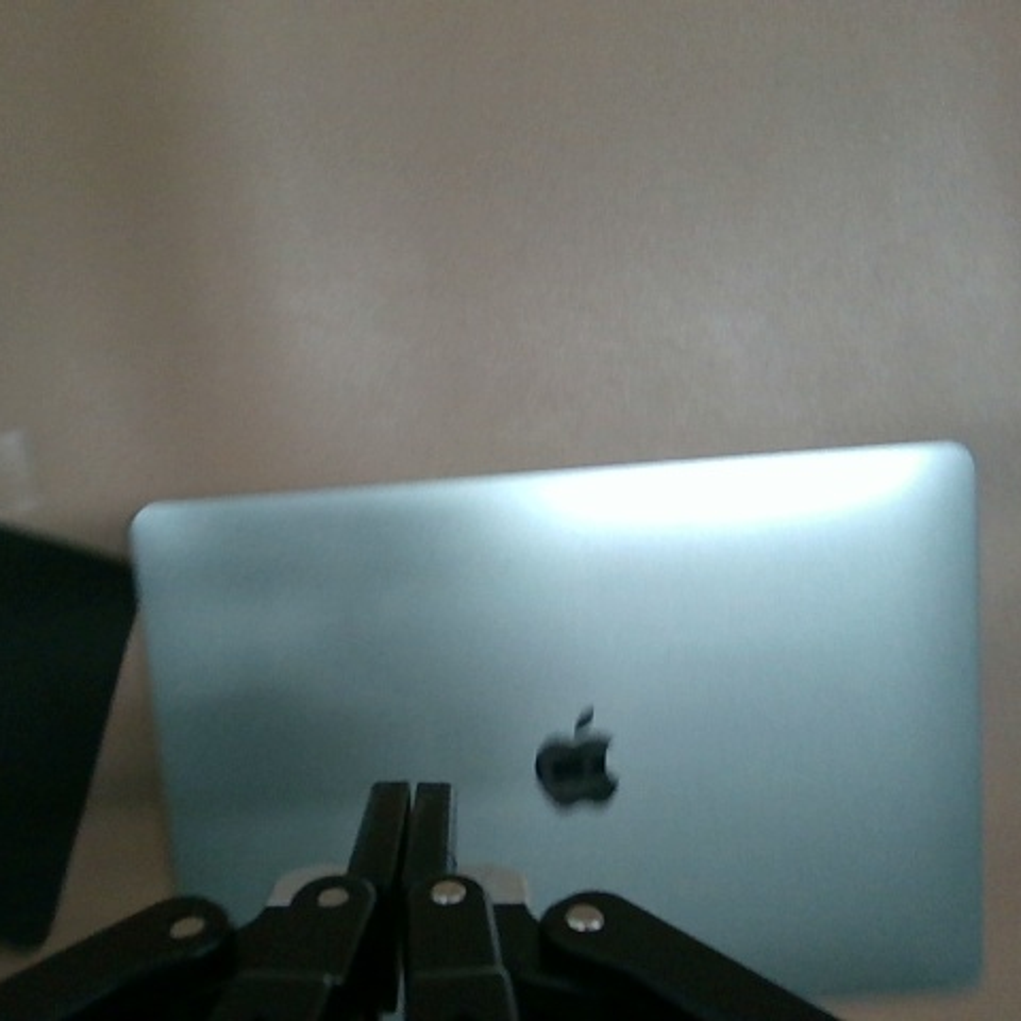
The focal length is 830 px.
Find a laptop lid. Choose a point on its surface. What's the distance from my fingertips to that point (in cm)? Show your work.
Where the fingertips would meet: pixel (414, 831), depth ≈ 16.4 cm
Laptop lid: pixel (683, 679), depth ≈ 30.1 cm
Forward = object depth − fingertip depth = 30.1 − 16.4 = 13.7 cm
Right of the fingertips ≈ 9.0 cm
Down from the fingertips ≈ -0.4 cm
Distance = √(forward² + right² + down²) = √(13.7² + 9.0² + (-0.4)²) = 16.4 cm
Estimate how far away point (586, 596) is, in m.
0.298
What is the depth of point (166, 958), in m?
0.102
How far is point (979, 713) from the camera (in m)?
0.308
